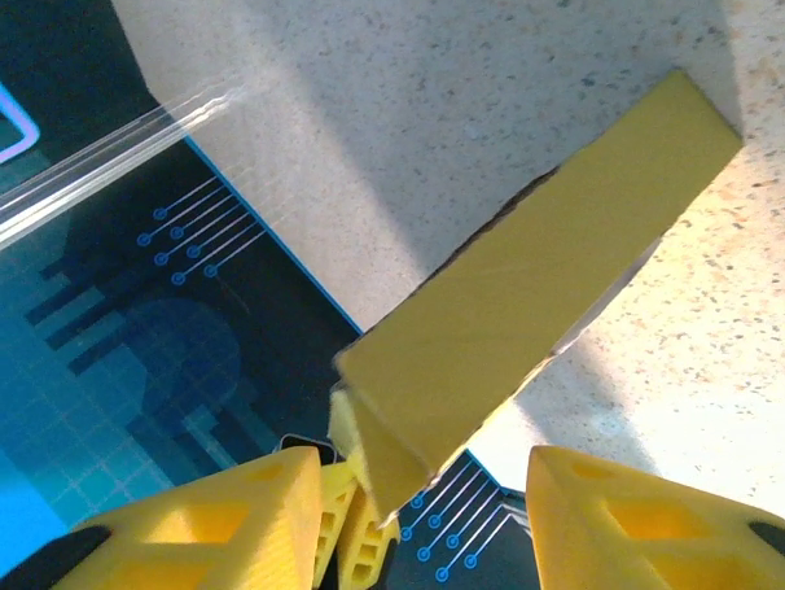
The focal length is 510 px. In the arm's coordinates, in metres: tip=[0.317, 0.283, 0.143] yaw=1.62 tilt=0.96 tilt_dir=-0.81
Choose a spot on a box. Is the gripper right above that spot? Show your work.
Box: pixel (544, 292)
Where the gripper would land: (768, 126)
Error right in the picture ≈ -0.009 m
Error up in the picture ≈ -0.004 m
Picture right, in the arm's axes = (cos(yaw), sin(yaw)) = (cos(1.62), sin(1.62)) = (-0.049, 0.999)
Picture up, in the arm's axes = (-sin(yaw), cos(yaw)) = (-0.999, -0.049)
Move = error right × picture right + error up × picture up = -0.009 × (-0.049, 0.999) + (-0.004) × (-0.999, -0.049) = (0.004, -0.009) m
New position = tip + move = (0.317, 0.283) + (0.004, -0.009) = (0.321, 0.274) m
Length of the move = √(0.004² + (-0.009)²) = 0.010 m
Lined up (within 0.02 m)? 0.010 < 0.02, so yes
